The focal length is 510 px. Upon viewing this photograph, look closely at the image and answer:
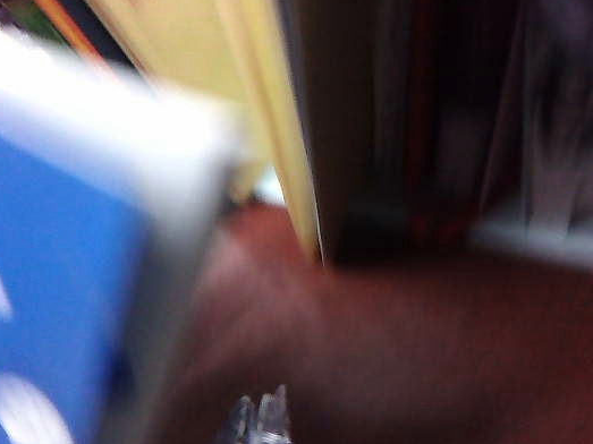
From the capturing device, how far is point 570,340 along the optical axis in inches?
10.02

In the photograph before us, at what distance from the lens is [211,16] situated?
11.87 inches

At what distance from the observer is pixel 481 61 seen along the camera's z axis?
0.217 metres

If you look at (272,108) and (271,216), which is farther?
(271,216)

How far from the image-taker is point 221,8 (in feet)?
0.580

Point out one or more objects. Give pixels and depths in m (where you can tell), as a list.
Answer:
- yellow book (194, 40): 0.297 m
- blue book (22, 313)

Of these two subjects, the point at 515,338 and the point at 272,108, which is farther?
the point at 515,338

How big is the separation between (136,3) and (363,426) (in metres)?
0.245

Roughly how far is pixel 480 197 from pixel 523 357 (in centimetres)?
9.0

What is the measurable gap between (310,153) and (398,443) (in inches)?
5.88

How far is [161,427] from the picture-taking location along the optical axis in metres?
0.304

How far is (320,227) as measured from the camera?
10.93 inches

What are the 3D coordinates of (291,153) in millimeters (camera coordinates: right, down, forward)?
(-2, -30, 228)

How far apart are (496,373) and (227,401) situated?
0.147m

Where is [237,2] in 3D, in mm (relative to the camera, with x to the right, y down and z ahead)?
(-19, -72, 169)

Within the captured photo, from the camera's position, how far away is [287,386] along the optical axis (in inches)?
11.44

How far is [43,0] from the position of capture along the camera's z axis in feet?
0.833

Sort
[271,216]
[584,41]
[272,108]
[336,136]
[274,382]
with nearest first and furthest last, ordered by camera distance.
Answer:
[584,41] < [272,108] < [336,136] < [274,382] < [271,216]
